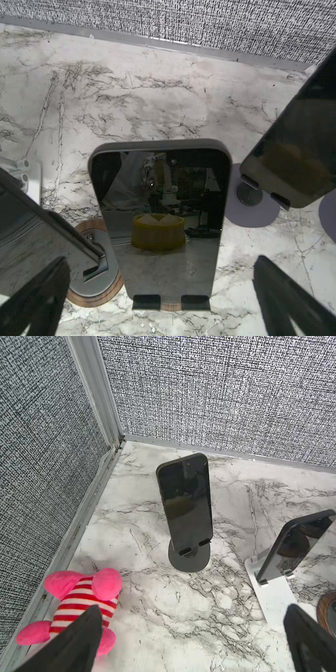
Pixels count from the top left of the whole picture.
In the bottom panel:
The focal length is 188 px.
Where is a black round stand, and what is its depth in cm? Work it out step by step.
Position in the image: (188, 560)
Edges: (168, 555), (209, 558)
Size in pixels = √((209 − 168)² + (558 − 555)²) = 41 px
Real size ≈ 7.9 cm
Depth = focal length × real size / size in pixels = 188 × 7.9 / 41 = 36.2 cm
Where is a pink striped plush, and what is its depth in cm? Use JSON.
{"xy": [81, 598], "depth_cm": 26.0}
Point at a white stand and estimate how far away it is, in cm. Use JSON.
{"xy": [276, 598], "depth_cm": 33.3}
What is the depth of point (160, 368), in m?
0.415
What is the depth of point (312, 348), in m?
0.351
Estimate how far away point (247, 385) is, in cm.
41.7
